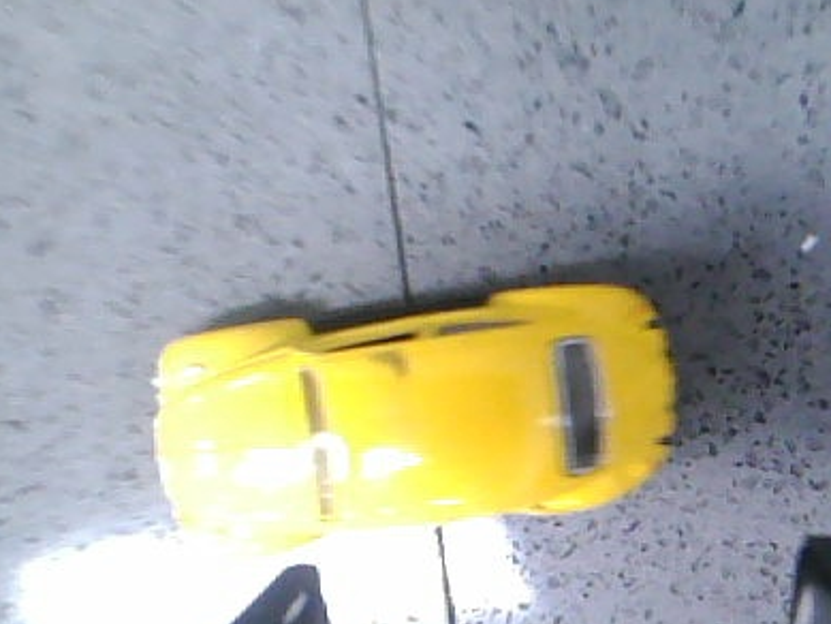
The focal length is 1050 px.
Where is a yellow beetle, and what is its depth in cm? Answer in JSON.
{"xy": [528, 400], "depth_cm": 19.5}
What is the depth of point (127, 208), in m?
0.227
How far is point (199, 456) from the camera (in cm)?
20.0
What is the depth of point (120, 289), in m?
0.228
